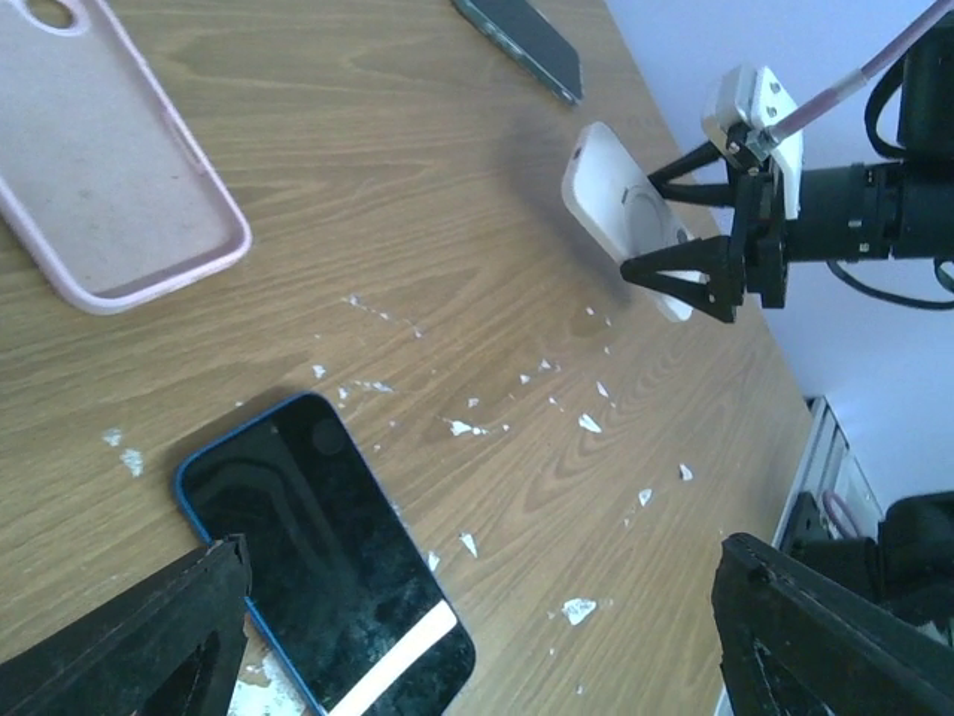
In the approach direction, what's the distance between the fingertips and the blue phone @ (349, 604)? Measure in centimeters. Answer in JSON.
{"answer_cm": 9.5}
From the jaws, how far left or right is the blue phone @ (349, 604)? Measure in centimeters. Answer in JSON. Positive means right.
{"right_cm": -5.0}
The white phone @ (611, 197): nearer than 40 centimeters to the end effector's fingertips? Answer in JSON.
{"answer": true}
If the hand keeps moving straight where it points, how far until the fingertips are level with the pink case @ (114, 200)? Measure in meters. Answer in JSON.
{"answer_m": 0.155}
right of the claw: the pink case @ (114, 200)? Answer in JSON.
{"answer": false}
